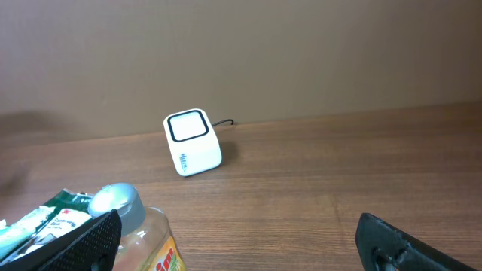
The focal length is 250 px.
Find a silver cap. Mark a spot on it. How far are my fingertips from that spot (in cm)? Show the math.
Where the fingertips would meet: pixel (238, 224), depth ≈ 9.5 cm
Silver cap: pixel (117, 196), depth ≈ 16.0 cm
Forward = object depth − fingertip depth = 16.0 − 9.5 = 6.5 cm
Right of the fingertips ≈ -7.9 cm
Down from the fingertips ≈ 0.6 cm
Distance = √(forward² + right² + down²) = √(6.5² + (-7.9)² + 0.6²) = 10.2 cm
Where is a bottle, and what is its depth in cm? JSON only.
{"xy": [147, 252], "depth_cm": 16.9}
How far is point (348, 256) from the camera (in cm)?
26.9
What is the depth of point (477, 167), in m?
0.362
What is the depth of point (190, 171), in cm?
45.6
